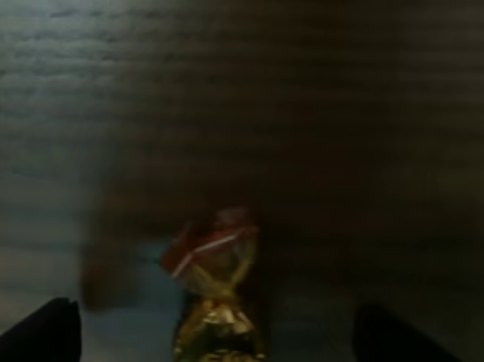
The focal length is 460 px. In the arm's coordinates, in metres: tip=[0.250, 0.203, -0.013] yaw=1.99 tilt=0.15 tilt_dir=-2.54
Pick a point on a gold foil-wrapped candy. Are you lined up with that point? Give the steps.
Gold foil-wrapped candy: pixel (215, 324)
Spot straight below the gripper: (224, 302)
Offset right in the image ≈ -0.001 m
Offset up in the image ≈ 0.000 m
Image right, in the arm's axes = (cos(yaw), sin(yaw)) = (cos(1.99), sin(1.99)) = (-0.407, 0.913)
Image up, in the arm's axes = (-sin(yaw), cos(yaw)) = (-0.913, -0.407)
Move = offset right * image right + offset up * image up = -0.001 * (-0.407, 0.913) + 0.000 * (-0.913, -0.407) = (0.000, -0.001) m
Goal = tip + move = (0.250, 0.203) + (0.000, -0.001) = (0.250, 0.202) m
Distance to move = sqrt(0.000^2 + (-0.001)^2) = 0.001 m
Lined up (within 0.02 m)? 0.001 < 0.02, so yes
